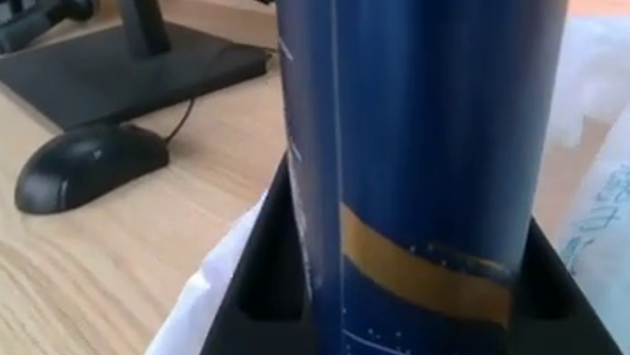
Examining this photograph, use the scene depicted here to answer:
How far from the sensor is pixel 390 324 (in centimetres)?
6.6

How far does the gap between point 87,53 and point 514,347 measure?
56.0cm

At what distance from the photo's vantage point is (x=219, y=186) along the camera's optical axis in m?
0.344

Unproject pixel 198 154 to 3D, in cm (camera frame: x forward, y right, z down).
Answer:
(38.2, -7.5, -1.5)

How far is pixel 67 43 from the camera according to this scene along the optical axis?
594 millimetres

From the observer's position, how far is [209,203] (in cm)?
32.9

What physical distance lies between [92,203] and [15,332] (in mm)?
102

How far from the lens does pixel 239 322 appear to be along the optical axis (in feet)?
0.260

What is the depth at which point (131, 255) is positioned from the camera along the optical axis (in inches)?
11.46

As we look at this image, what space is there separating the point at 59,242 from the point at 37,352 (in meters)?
0.079

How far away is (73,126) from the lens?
1.374 ft

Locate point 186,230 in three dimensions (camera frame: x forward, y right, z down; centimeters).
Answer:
(30.6, -6.7, 2.8)

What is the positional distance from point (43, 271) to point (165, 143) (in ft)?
0.371

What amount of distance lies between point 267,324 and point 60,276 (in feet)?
0.766

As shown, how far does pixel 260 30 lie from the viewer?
23.28 inches

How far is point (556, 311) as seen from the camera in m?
0.083

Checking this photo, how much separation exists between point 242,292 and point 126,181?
0.936 ft

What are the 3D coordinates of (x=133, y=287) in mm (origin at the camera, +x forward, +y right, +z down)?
(271, -83, 51)
